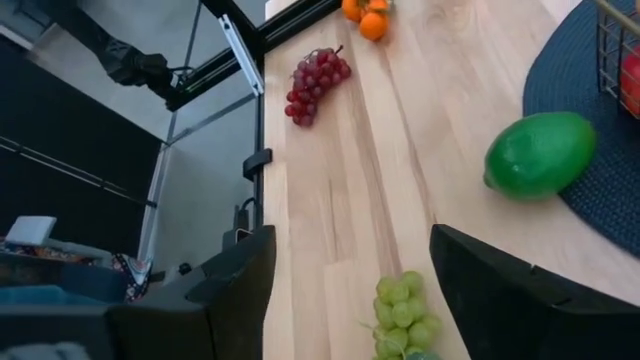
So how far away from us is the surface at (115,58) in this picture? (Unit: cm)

63.9 centimeters

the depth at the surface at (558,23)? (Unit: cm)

35.6 centimeters

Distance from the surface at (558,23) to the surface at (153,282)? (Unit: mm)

2108 millimeters

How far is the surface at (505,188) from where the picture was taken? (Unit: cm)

27.7 centimeters

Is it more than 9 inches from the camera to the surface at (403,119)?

yep

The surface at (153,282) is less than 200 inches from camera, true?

yep

